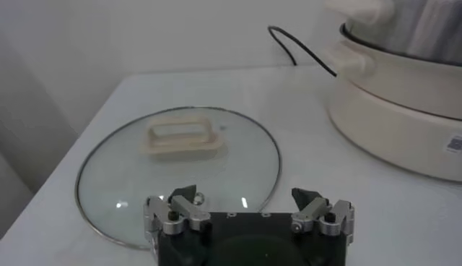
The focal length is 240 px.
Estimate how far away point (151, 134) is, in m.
0.322
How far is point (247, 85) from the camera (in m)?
0.543
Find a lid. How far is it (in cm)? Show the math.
Position in the image: (177, 170)
Endpoints: (77, 205), (273, 139)
Apparent size = sqrt((273 - 77)^2 + (205 - 139)^2) = 207 px
True size ≈ 27.6 cm
Distance = focal length * true size / apparent size = 240 * 27.6 / 207 = 32.0 cm
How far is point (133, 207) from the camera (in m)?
0.274
